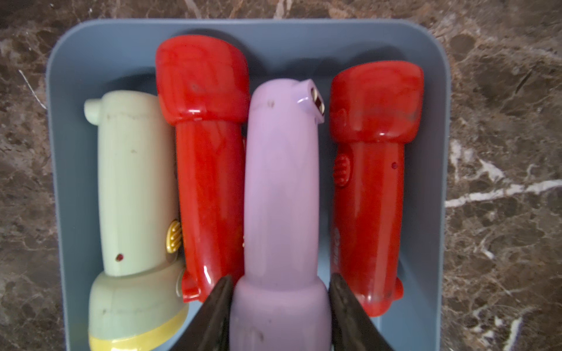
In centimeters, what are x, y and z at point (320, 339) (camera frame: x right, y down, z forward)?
(1.5, 5.7, 7.3)

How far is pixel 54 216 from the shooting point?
0.135m

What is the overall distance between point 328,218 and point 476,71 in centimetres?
13.7

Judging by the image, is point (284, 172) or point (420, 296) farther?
point (420, 296)

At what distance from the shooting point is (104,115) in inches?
3.78

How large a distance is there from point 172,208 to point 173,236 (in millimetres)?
14

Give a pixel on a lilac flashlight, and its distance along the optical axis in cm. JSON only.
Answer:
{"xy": [281, 197], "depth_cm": 8.1}

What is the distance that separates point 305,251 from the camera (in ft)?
0.263

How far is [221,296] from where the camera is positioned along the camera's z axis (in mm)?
78

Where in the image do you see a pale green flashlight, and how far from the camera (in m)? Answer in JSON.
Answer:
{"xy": [134, 182], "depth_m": 0.096}

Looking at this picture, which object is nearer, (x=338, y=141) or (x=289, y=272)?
(x=289, y=272)

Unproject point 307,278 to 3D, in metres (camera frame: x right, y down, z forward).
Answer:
(0.011, 0.039, 0.080)

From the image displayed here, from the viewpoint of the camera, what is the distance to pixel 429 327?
10.2 centimetres

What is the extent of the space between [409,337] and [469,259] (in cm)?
7.3

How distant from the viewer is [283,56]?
0.354 feet

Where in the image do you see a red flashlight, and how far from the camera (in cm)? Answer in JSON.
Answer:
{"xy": [210, 151], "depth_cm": 9.3}

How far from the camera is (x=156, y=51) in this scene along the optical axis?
4.01 inches

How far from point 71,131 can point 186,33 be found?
7.2 cm

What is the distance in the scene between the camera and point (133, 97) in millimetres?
96
